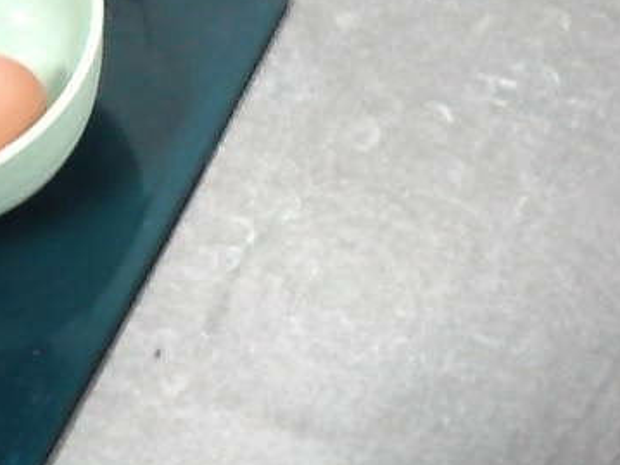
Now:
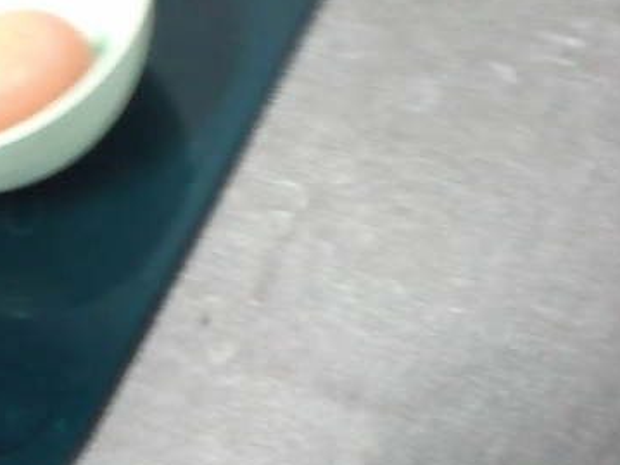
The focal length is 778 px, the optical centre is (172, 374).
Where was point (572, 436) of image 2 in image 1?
[512, 461]
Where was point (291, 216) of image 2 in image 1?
[240, 251]
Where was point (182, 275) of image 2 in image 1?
[135, 309]
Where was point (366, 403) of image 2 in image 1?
[316, 432]
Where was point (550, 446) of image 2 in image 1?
out of view
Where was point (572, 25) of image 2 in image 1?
[504, 67]
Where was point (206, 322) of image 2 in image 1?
[159, 355]
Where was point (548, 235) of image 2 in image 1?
[485, 268]
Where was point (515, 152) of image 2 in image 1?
[452, 189]
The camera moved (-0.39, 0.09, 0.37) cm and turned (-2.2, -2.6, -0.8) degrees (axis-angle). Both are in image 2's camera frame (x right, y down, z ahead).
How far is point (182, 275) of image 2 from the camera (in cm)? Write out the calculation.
Same point in image 1: (135, 309)
Lens distortion: small
Corrected for the turn = (135, 309) rotated by (2.2, 2.6, 0.8) degrees = (171, 279)
Disparity in x = 171 - 182 = -11 px
Pixels from centre = 171 - 172 = -1 px
Depth = (focal length * move right - pixels from centre * move ahead) / disparity = (778 * (-0.39) - (-1) * 0.37) / (-11) = (-303.42 - (-0.37)) / (-11) = -303.05 / (-11) = 27.6 cm
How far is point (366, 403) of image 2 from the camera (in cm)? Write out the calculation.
Same point in image 1: (316, 432)
Lens distortion: small
Corrected for the turn = (316, 432) rotated by (2.2, 2.6, 0.8) degrees = (352, 405)
Disparity in x = 352 - 366 = -14 px
Pixels from centre = 352 - 172 = 180 px
Depth = (focal length * move right - pixels from centre * move ahead) / disparity = (778 * (-0.39) - 180 * 0.37) / (-14) = (-303.42 - 66.6) / (-14) = -370.02 / (-14) = 26.4 cm
